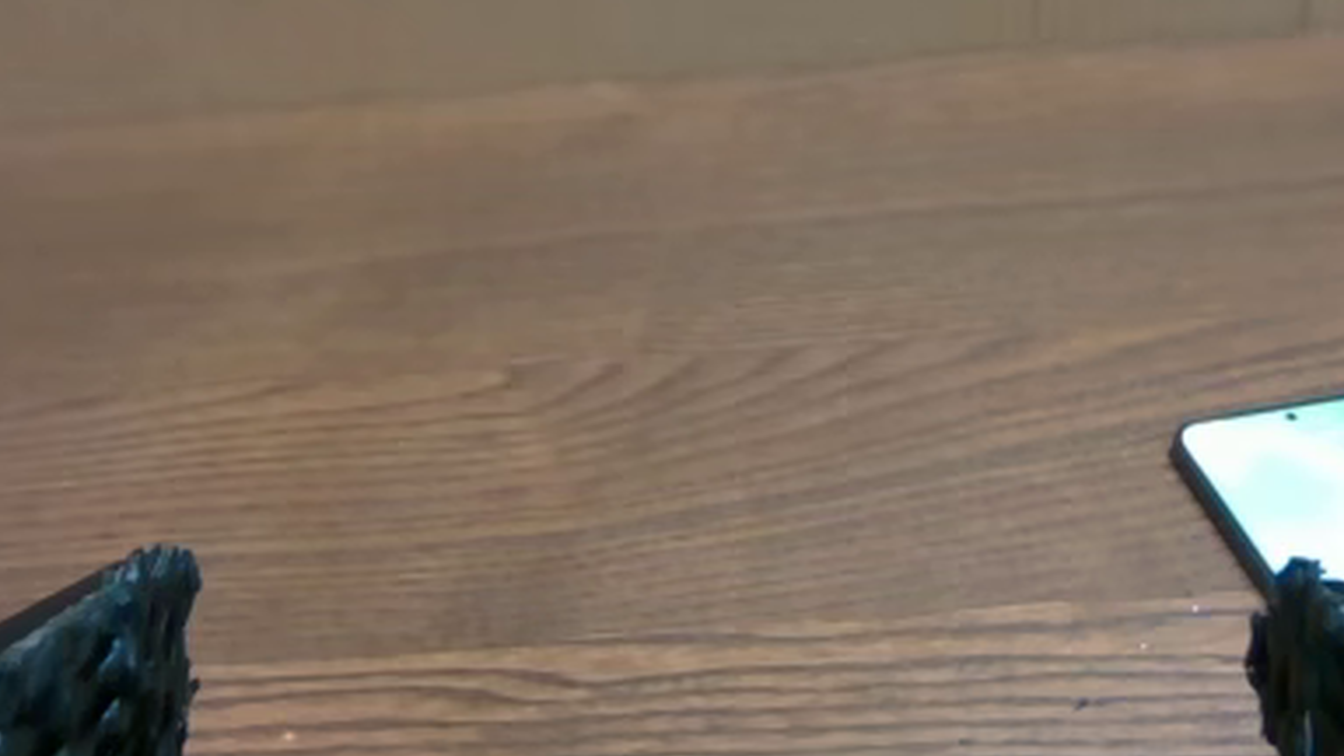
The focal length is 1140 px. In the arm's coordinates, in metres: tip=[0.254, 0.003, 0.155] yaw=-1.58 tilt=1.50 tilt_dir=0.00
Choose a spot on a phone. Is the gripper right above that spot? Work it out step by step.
Phone: pixel (1331, 481)
Spot straight below the gripper: below the picture
Error right in the picture ≈ 0.159 m
Error up in the picture ≈ 0.175 m
Picture right, in the arm's axes = (cos(yaw), sin(yaw)) = (cos(-1.58), sin(-1.58)) = (-0.009, -1.000)
Picture up, in the arm's axes = (-sin(yaw), cos(yaw)) = (1.000, -0.009)
Move = error right · picture right + error up · picture up = 0.159 · (-0.009, -1.000) + 0.175 · (1.000, -0.009) = (0.174, -0.161) m
New position = tip + move = (0.254, 0.003) + (0.174, -0.161) = (0.428, -0.158) m
Distance to move = √(0.174² + (-0.161)²) = 0.237 m
Lined up (within 0.02 m)? 0.237 ≥ 0.02, so no
